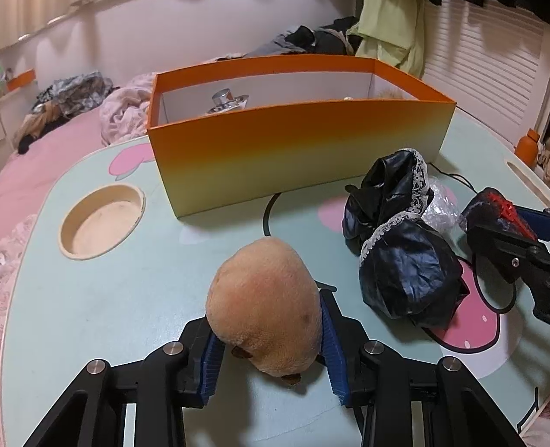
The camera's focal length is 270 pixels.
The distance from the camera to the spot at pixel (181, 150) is 13.2 centimeters.
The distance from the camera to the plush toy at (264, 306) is 8.2 centimeters.
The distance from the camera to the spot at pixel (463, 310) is 11.8 centimeters.
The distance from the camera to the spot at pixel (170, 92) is 20.9 centimeters.
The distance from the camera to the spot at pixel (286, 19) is 109.7 centimeters.
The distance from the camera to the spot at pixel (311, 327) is 9.0 centimeters.
